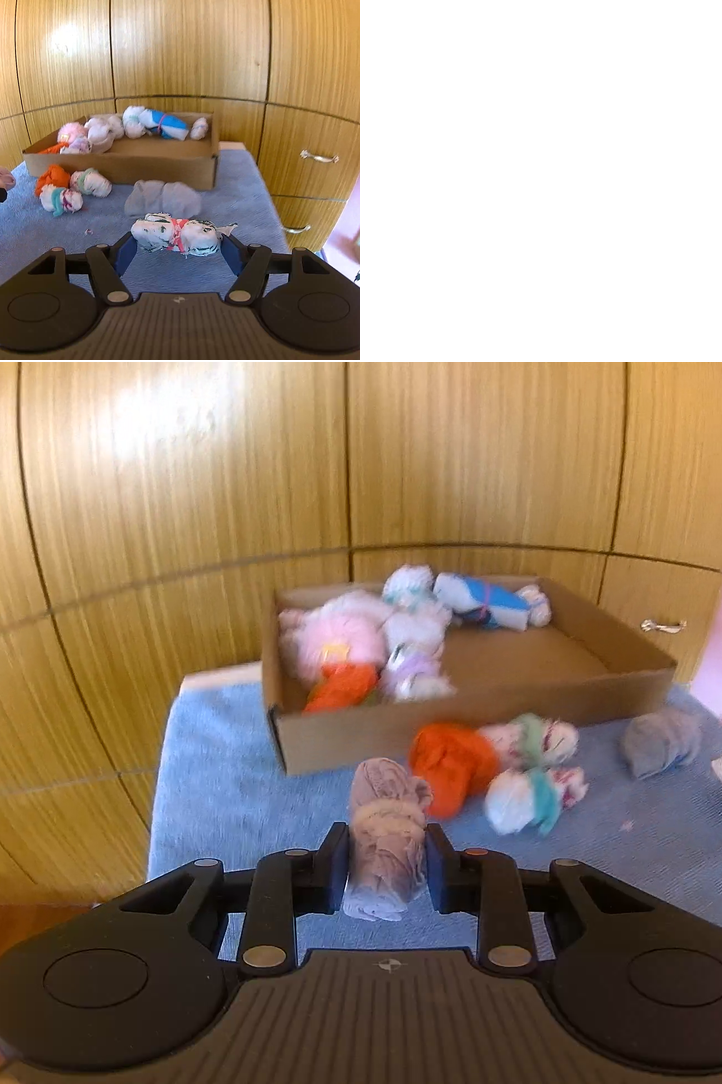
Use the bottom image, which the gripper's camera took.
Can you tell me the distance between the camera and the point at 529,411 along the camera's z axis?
0.320 meters

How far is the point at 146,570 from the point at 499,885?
17.28 inches

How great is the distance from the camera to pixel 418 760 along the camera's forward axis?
23.0 cm

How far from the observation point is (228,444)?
0.317m

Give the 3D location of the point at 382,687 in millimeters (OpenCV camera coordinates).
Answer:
(15, -25, 283)

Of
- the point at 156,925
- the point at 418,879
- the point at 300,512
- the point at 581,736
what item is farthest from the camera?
the point at 300,512

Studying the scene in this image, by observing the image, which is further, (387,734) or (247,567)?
(247,567)

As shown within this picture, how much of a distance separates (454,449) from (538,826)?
369 mm

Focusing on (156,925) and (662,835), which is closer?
(156,925)

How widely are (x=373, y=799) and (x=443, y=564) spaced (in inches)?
14.37

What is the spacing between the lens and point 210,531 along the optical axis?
1.203 ft

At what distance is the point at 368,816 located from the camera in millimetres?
131

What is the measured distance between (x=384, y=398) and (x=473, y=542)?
0.627 ft

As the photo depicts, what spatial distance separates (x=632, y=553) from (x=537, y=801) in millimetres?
449

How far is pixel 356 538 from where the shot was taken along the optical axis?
398 mm

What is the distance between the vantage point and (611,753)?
25.5 centimetres

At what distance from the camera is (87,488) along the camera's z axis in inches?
11.91

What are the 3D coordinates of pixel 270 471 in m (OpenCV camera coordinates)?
(-0.093, -0.246, 0.342)

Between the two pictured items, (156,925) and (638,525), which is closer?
(156,925)

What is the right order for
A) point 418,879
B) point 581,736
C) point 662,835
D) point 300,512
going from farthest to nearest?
point 300,512
point 581,736
point 662,835
point 418,879

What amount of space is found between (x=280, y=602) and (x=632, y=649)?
1.168 ft

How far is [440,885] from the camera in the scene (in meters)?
0.094

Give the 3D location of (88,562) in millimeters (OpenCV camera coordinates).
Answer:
(-298, -175, 349)
